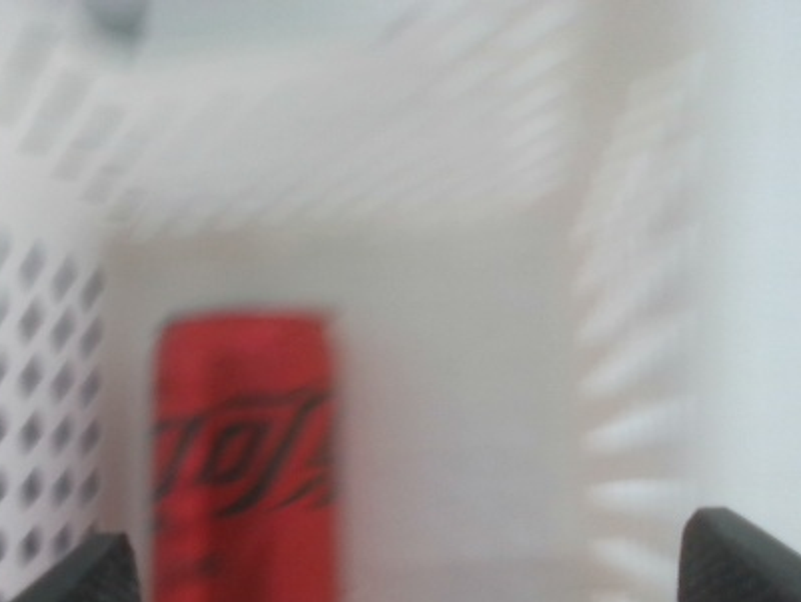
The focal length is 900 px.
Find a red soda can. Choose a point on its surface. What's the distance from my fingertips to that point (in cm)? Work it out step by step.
Where the fingertips would meet: pixel (415, 597), depth ~ 11.9 cm
Red soda can: pixel (242, 499), depth ~ 23.6 cm
Ahead = object depth - fingertip depth = 23.6 - 11.9 = 11.7 cm
Right of the fingertips ~ -4.1 cm
Down from the fingertips ~ 0.5 cm
Straight-line distance = sqrt(ahead**2 + right**2 + down**2) = sqrt(11.7**2 + (-4.1)**2 + 0.5**2) = 12.4 cm
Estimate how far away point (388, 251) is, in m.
0.286
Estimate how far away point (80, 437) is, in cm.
27.9
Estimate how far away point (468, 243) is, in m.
0.285
